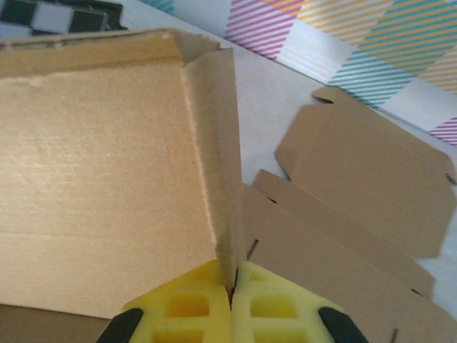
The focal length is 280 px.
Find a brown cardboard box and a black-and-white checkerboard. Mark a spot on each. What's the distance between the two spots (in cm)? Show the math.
Brown cardboard box: at (316, 214), depth ≈ 35.5 cm
Black-and-white checkerboard: at (24, 18), depth ≈ 33.7 cm
Gap in the image plane ≈ 43.2 cm
Depth gap = 35.5 − 33.7 = 1.8 cm
Total distance = √(gap in the image plane² + depth gap²) = √(43.2² + 1.8²) = 43.2 cm
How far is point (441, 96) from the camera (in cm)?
37.3
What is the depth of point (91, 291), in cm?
13.9
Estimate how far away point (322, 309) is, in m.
0.06
